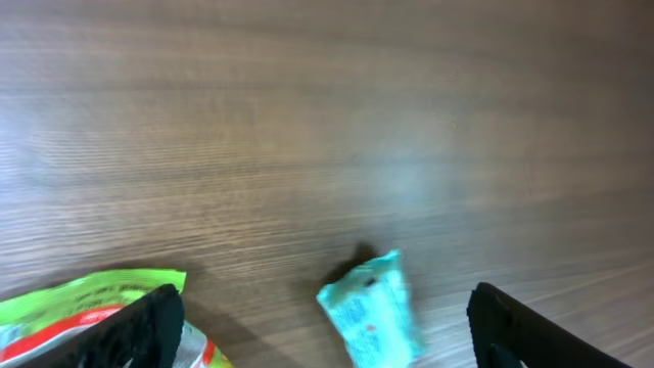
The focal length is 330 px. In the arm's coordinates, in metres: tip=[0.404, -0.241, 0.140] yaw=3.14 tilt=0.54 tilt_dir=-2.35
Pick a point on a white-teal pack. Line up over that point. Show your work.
White-teal pack: at (364, 302)
Going straight down, the gripper lands at: (242, 214)
Gap right in the image: about 0.084 m
Gap up in the image: about -0.068 m
Image right, in the arm's axes = (cos(yaw), sin(yaw)) = (cos(3.14), sin(3.14)) = (-1.000, 0.002)
Image up, in the arm's axes = (-sin(yaw), cos(yaw)) = (-0.002, -1.000)
Move = gap right * image right + gap up * image up = 0.084 * (-1.000, 0.002) + (-0.068) * (-0.002, -1.000) = (-0.084, 0.068) m
Target = tip + move = (0.404, -0.241) + (-0.084, 0.068) = (0.320, -0.173) m
Distance to move = sqrt((-0.084)^2 + 0.068^2) = 0.108 m
Lined up already (within 0.02 m)? 0.108 >= 0.02, so no
